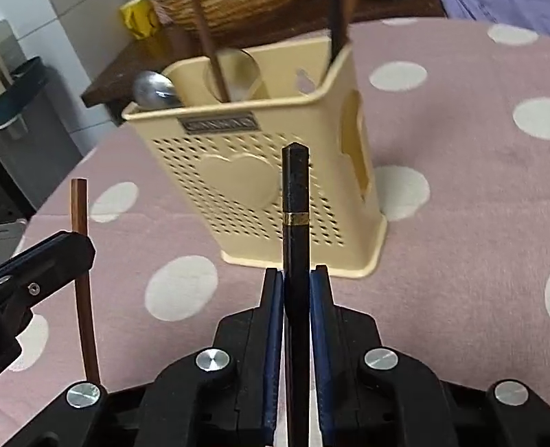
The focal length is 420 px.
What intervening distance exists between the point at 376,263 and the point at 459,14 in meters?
0.54

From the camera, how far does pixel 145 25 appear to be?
1007 mm

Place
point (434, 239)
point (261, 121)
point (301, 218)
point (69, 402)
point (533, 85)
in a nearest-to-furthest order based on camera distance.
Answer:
1. point (69, 402)
2. point (301, 218)
3. point (261, 121)
4. point (434, 239)
5. point (533, 85)

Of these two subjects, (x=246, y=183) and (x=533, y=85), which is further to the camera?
(x=533, y=85)

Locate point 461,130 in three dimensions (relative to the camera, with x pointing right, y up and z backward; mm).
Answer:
(178, 86, -366)

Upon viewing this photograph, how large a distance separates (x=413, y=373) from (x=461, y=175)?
294 millimetres

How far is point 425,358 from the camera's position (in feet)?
0.79

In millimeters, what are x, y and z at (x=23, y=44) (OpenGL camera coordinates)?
(-637, 420, -846)

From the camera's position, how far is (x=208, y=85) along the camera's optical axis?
0.977 feet

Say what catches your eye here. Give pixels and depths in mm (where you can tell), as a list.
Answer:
- cream perforated utensil holder [272,176]
- black chopstick [297,231]: 110 mm

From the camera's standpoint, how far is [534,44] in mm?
425

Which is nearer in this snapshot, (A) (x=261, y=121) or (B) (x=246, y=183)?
(A) (x=261, y=121)

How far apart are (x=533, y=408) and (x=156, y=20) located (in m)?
1.18

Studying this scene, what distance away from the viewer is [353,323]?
0.10 m

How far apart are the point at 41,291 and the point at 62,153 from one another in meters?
1.01

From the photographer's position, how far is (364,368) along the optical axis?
0.08 m

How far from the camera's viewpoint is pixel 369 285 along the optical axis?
29.3 cm

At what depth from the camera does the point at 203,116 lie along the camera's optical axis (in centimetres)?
22.7
